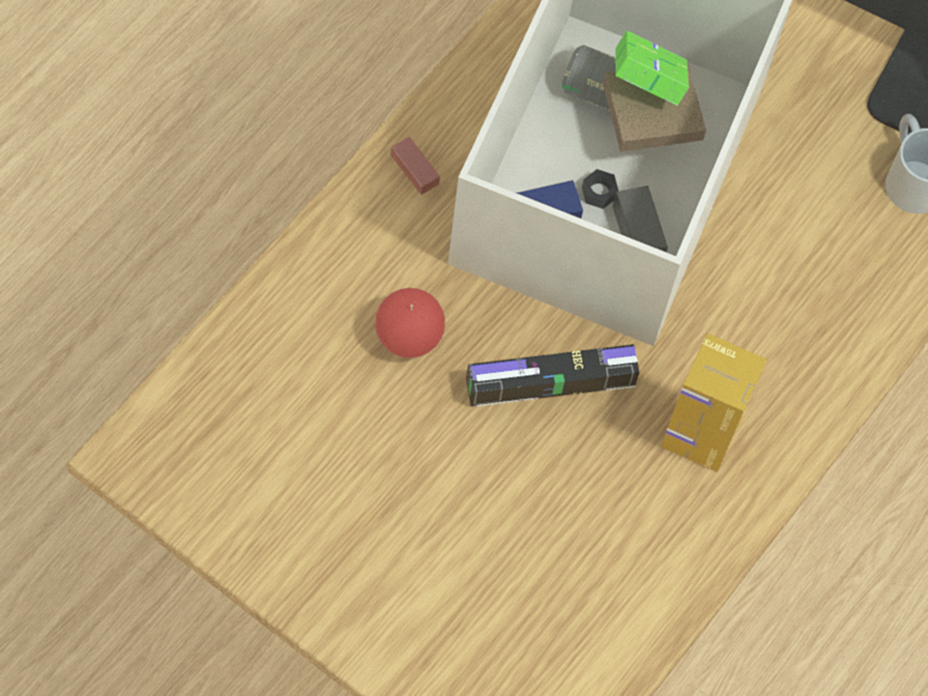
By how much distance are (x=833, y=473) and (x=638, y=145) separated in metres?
0.975

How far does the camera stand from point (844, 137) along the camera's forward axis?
303.3 centimetres

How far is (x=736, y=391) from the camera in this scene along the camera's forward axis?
2686mm

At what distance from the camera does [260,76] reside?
394.2 cm

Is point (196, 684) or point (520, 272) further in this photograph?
point (196, 684)

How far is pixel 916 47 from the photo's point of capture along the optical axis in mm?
3079

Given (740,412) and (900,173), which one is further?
(900,173)

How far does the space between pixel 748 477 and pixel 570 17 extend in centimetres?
62.9

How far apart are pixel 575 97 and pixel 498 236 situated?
10.83 inches

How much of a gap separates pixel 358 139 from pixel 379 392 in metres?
1.114

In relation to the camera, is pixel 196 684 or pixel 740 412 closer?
pixel 740 412

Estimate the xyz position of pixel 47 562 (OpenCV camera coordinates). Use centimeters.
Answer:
(-60.0, 30.9, 359.9)

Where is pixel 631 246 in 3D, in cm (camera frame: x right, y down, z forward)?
(18.2, -11.0, 271.3)

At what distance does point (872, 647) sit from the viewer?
3622 mm

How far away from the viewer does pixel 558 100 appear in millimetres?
3027

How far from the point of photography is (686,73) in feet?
9.524

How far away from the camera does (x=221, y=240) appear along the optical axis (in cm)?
382.3
